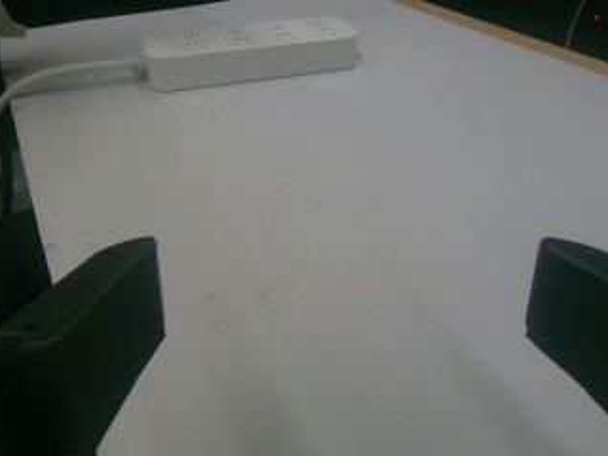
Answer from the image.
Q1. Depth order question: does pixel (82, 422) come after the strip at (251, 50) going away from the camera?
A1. No.

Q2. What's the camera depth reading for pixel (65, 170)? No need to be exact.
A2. 28 centimeters.

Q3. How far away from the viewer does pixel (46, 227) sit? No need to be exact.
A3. 23 centimeters.

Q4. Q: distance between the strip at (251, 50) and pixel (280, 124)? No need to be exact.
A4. 9 centimeters.

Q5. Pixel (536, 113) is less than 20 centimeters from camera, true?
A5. No.

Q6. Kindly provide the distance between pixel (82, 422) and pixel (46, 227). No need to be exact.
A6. 21 centimeters.

